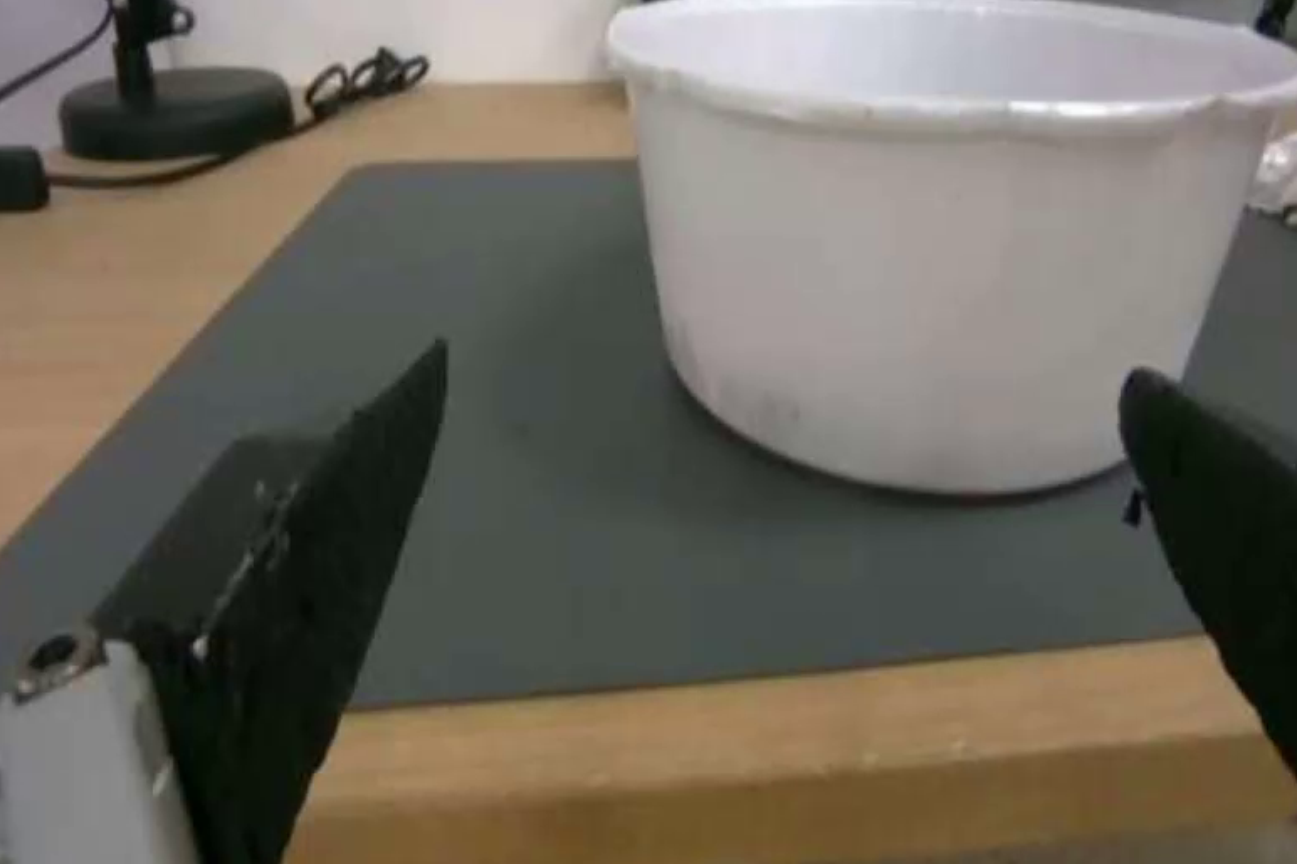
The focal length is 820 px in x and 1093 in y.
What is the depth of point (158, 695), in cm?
6.9
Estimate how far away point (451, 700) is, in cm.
18.7
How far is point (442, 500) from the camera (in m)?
0.246
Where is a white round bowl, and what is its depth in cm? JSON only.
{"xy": [938, 212], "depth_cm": 20.7}
